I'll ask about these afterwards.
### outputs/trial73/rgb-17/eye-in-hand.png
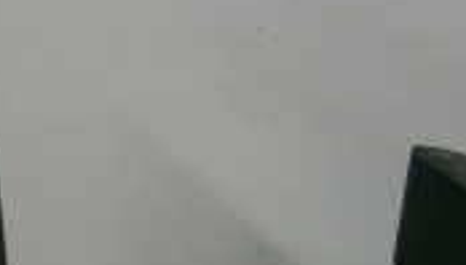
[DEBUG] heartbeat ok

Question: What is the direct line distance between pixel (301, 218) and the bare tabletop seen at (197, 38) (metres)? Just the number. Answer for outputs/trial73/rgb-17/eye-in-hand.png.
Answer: 0.065

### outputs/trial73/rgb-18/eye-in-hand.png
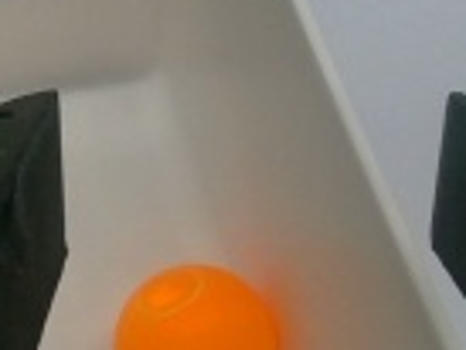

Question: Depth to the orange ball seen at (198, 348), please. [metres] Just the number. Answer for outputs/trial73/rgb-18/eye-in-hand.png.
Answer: 0.190

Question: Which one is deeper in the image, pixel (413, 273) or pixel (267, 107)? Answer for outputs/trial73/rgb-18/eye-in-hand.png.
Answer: pixel (267, 107)

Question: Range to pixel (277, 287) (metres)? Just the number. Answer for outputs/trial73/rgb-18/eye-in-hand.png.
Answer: 0.194

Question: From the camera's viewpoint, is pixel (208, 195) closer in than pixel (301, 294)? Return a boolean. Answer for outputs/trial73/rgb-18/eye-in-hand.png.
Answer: false

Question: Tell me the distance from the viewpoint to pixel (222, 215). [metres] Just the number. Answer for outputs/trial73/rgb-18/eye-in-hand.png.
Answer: 0.226

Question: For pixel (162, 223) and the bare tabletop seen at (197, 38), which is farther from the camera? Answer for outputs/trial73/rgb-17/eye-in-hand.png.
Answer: bare tabletop seen at (197, 38)

